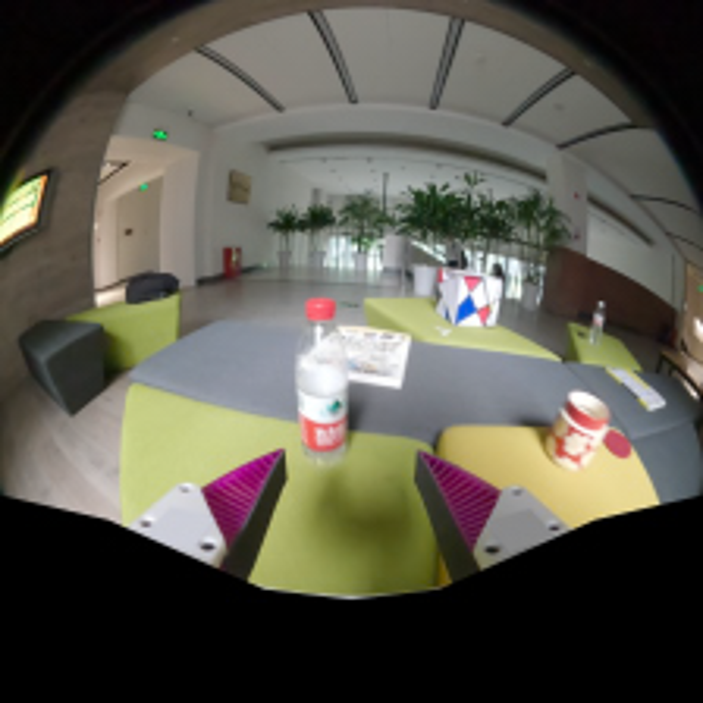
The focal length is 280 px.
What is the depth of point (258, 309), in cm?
279.3
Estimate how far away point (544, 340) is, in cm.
231.6
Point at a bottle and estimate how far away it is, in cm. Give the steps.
Pixel: (321, 365)
Endpoints: (296, 382), (346, 382)
Apparent size = 346 − 296 = 50 px
Physical size ≈ 6.0 cm
Depth = focal length × physical size ÷ apparent size = 280 × 6.0 ÷ 50 = 33.6 cm
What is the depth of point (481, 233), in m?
3.471
